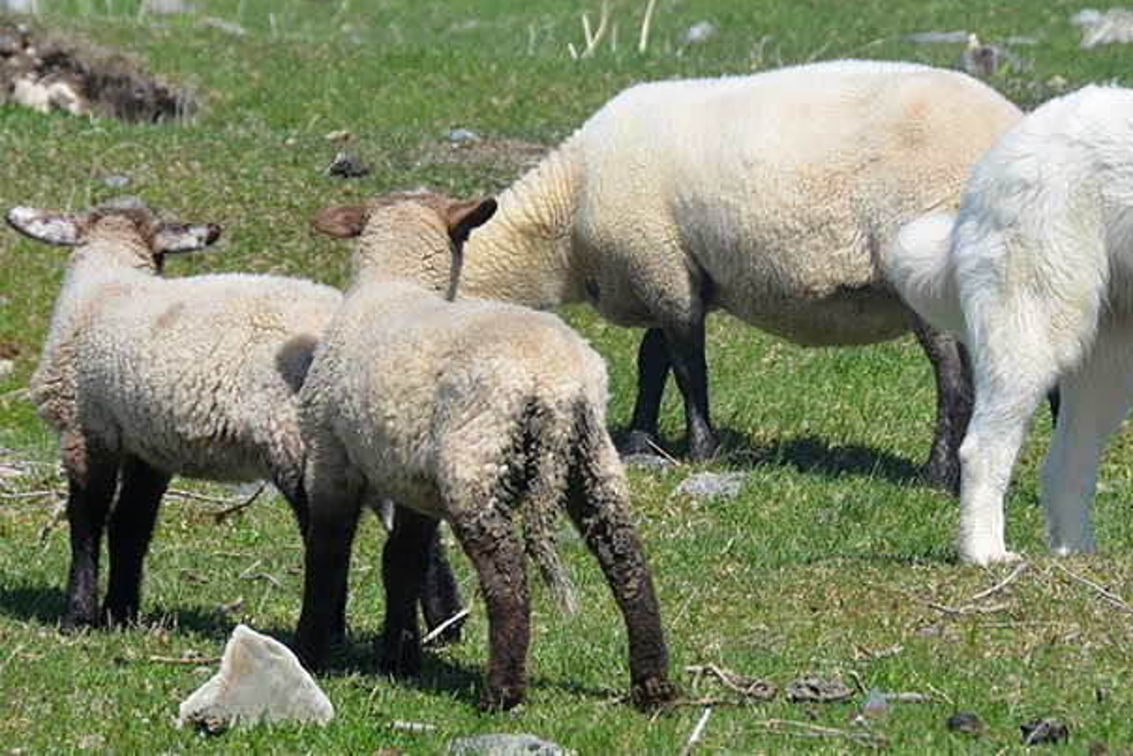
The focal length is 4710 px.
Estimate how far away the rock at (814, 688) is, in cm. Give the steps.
Opposite edges: (785, 688), (850, 689)
True size ≈ 20.1 cm
Apparent size = √((850 - 785)² + (689 - 688)²) = 65 px
Depth = focal length × true size / apparent size = 4710 × 20.1 / 65 = 1456.5 cm
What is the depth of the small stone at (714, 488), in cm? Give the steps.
Opposite edges: (676, 487), (742, 486)
True size ≈ 32.2 cm
Apparent size = √((742 - 676)² + (487 - 486)²) = 66 px
Depth = focal length × true size / apparent size = 4710 × 32.2 / 66 = 2297.9 cm
